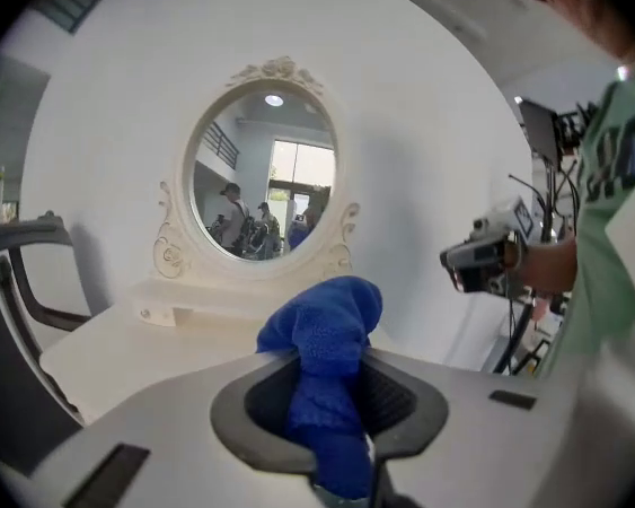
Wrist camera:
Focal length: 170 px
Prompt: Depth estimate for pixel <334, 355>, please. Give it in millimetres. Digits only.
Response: 73

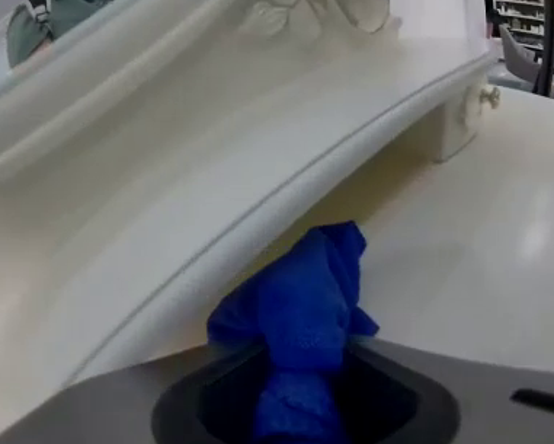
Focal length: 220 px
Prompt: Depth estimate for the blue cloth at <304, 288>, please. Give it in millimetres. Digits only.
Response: 88

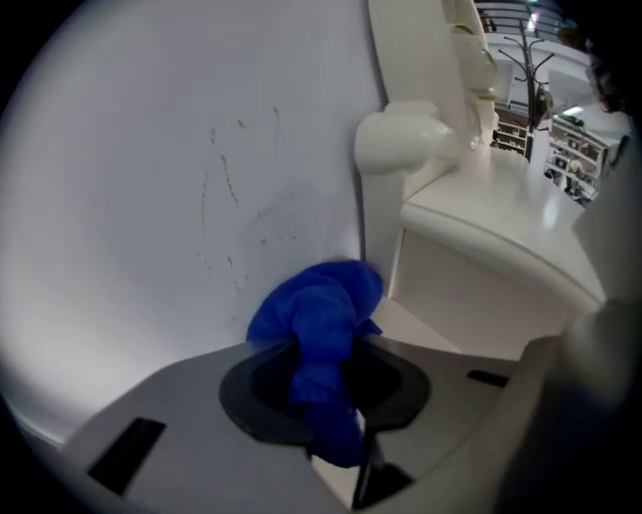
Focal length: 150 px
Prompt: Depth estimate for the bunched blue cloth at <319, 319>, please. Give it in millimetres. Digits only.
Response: 81

